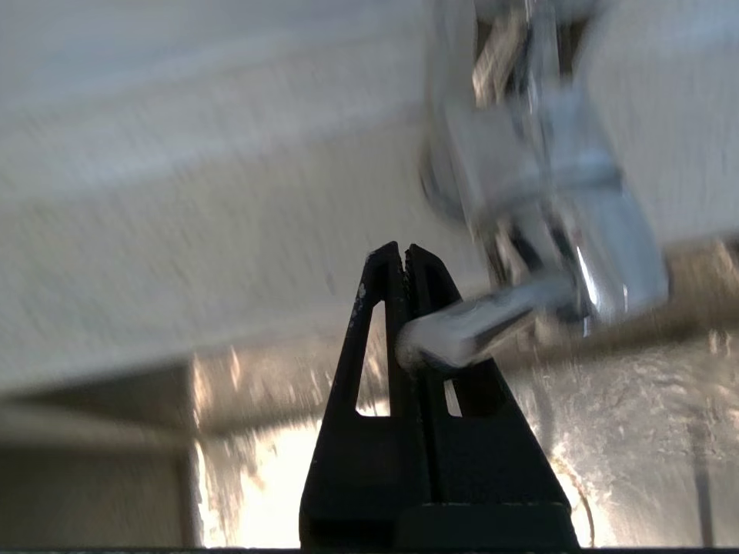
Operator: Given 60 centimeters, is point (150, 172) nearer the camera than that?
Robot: Yep
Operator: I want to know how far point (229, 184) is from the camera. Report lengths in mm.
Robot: 245
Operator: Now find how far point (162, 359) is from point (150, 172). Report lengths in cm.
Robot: 9.7
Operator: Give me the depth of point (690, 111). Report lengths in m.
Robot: 0.226
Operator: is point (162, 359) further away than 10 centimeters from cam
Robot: Yep
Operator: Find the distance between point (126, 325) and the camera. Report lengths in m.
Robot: 0.222
